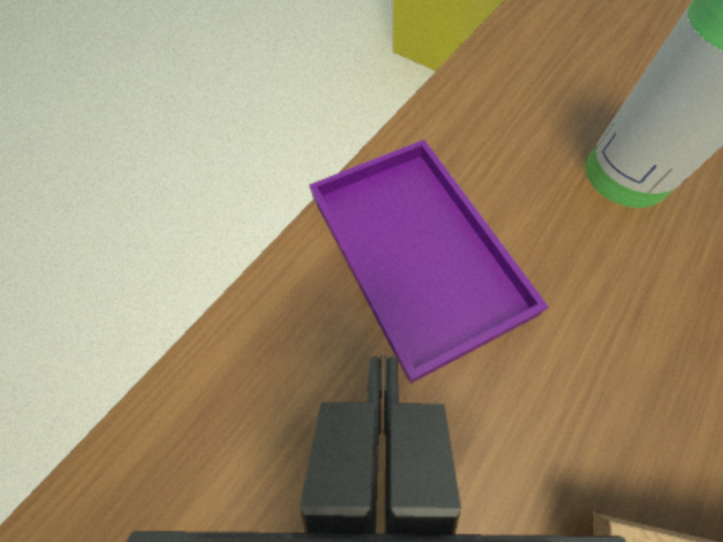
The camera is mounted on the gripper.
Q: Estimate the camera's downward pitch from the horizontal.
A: 63°
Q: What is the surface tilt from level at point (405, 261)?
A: 0°
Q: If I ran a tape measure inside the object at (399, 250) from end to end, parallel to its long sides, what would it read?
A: 12.9 cm
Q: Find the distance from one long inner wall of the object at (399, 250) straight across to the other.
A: 7.6 cm
